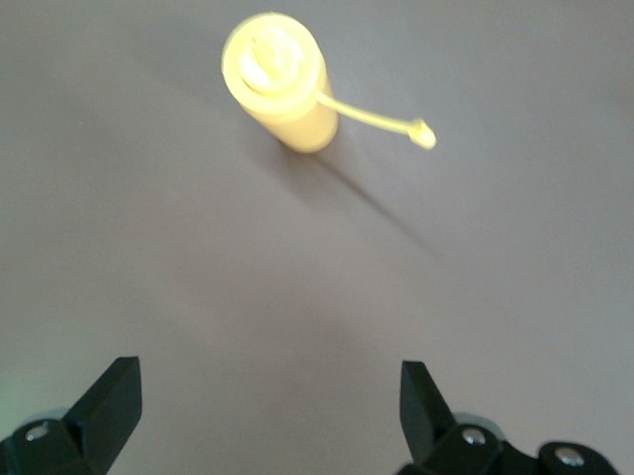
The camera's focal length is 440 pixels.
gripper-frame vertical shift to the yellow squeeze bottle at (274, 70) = Up: 5 inches.
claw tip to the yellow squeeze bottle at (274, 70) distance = 7 inches.
